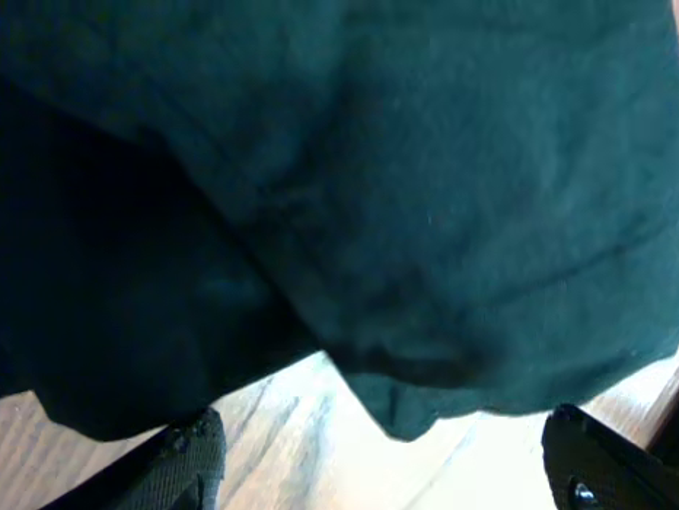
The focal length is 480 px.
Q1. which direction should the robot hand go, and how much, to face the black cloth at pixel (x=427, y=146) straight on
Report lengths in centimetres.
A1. right 1; up 6

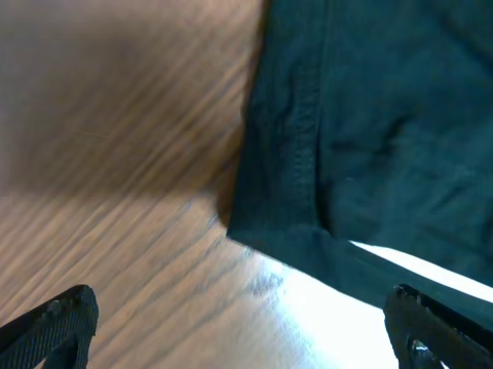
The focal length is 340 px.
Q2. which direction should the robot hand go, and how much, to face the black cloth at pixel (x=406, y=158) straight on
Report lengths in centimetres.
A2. right 8; up 1

